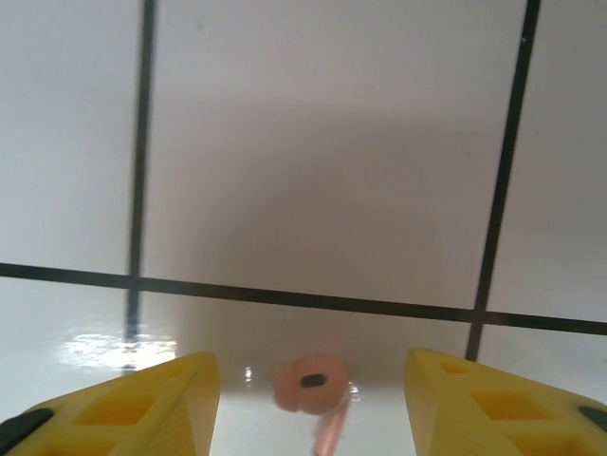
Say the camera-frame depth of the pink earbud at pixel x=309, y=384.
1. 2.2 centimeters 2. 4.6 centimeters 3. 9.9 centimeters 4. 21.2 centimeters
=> 3
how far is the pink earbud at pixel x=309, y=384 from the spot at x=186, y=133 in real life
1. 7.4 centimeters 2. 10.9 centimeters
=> 1
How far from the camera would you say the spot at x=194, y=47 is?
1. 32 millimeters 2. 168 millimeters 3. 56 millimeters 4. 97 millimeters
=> 4
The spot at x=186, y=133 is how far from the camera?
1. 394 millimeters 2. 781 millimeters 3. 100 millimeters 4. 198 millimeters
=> 3
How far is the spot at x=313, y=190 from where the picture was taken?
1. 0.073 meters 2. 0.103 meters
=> 2
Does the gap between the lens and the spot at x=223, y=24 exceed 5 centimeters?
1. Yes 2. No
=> 1
